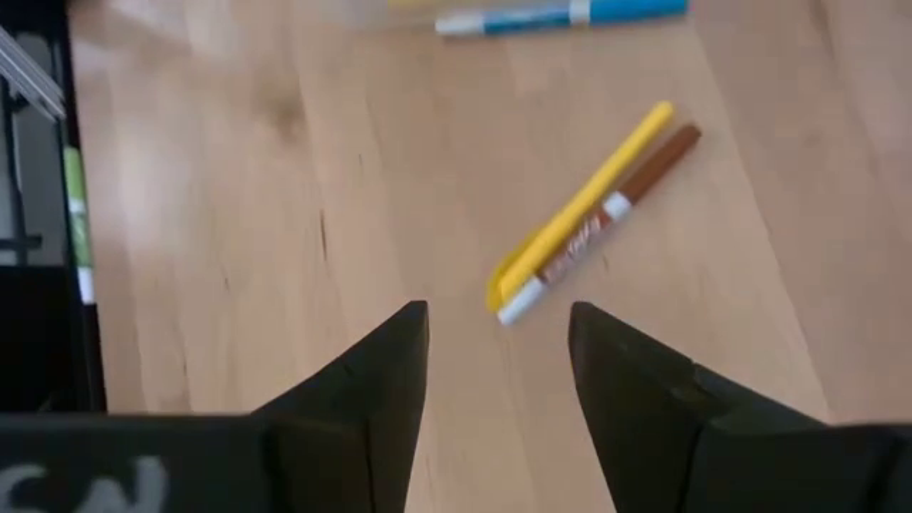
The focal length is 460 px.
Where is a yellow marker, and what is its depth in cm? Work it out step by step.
Location: (520, 264)
Endpoints: (487, 301), (668, 103)
Span in pixels = sqrt((668 - 487)^2 + (301 - 103)^2) = 268 px
True span: about 13.7 cm
Depth = focal length * true span / span in pixels = 460 * 13.7 / 268 = 23.5 cm
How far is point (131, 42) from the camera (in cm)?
38.4
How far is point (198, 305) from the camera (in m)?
0.332
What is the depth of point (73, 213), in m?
0.383
